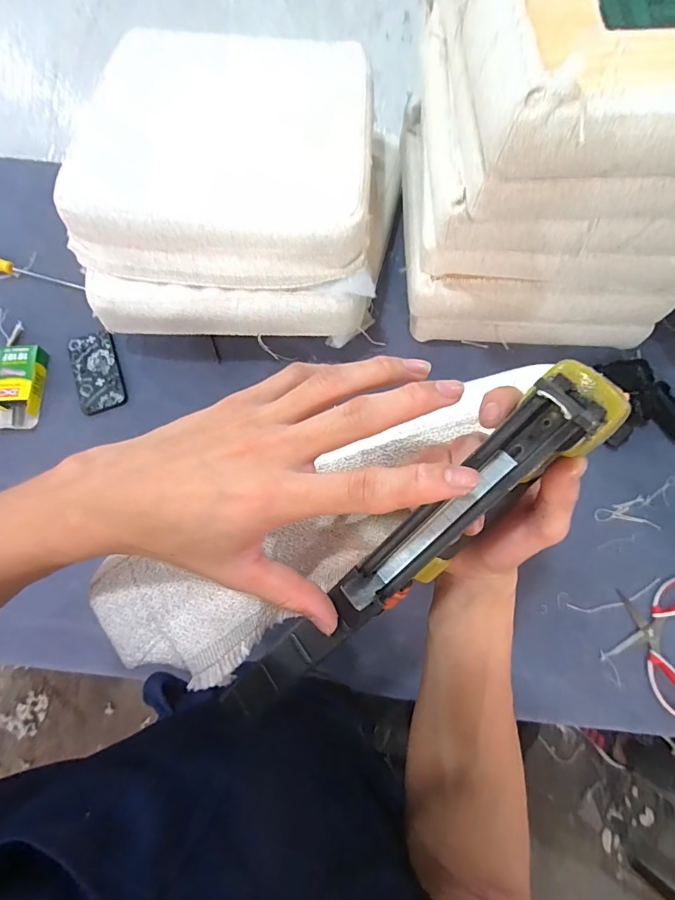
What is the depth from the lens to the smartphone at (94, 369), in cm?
81.4
